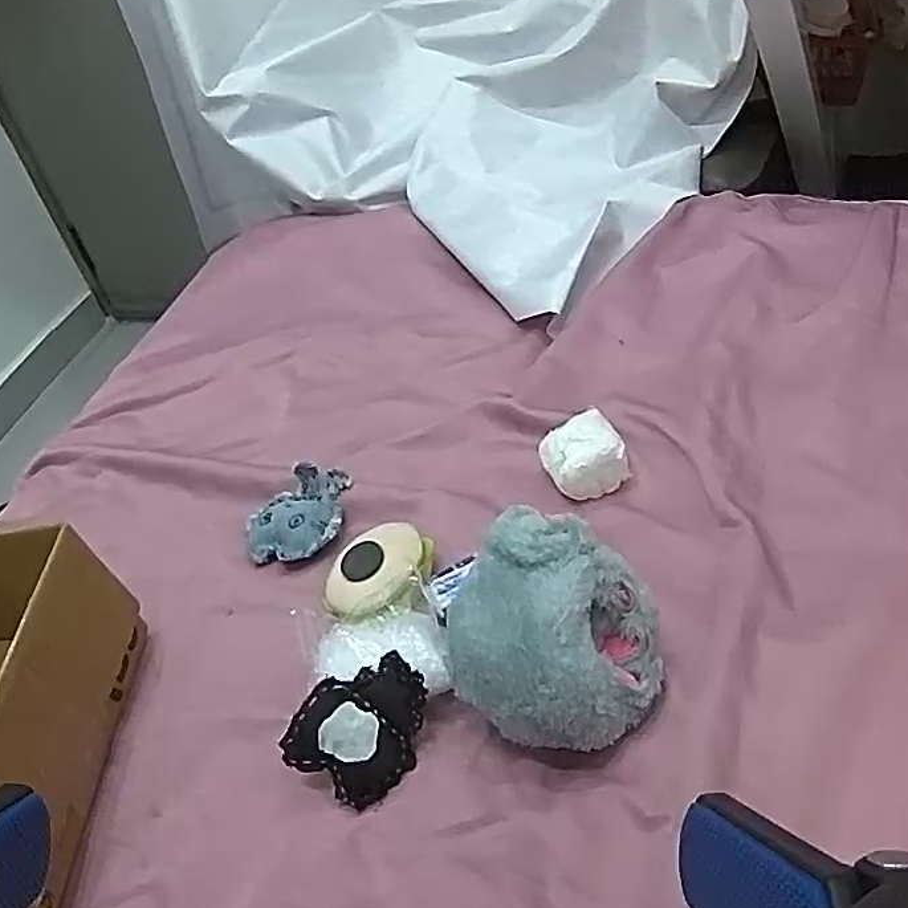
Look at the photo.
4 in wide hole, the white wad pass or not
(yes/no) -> Yes
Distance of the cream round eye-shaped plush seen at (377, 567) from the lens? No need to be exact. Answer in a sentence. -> The distance between the camera and the cream round eye-shaped plush seen at (377, 567) comes out to 20 in.
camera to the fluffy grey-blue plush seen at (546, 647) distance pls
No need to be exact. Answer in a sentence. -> The camera is separated from the fluffy grey-blue plush seen at (546, 647) by 15 in.
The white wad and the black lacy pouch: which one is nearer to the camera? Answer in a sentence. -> Out of the white wad and the black lacy pouch, closest to the camera is the black lacy pouch.
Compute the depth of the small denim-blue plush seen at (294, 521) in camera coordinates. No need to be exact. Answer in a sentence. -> The camera is separated from the small denim-blue plush seen at (294, 521) by 23 in.
